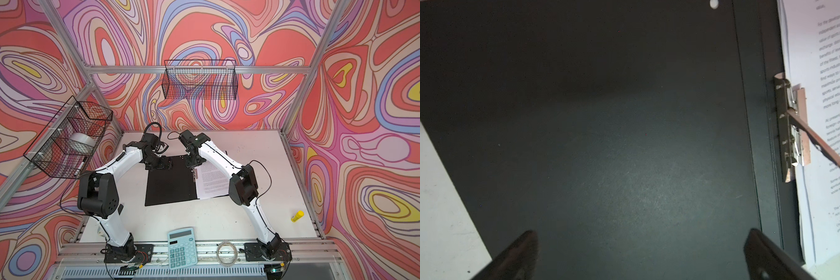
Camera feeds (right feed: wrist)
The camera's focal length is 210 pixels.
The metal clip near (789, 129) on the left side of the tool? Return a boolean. false
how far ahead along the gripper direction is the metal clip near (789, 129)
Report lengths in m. 0.110m
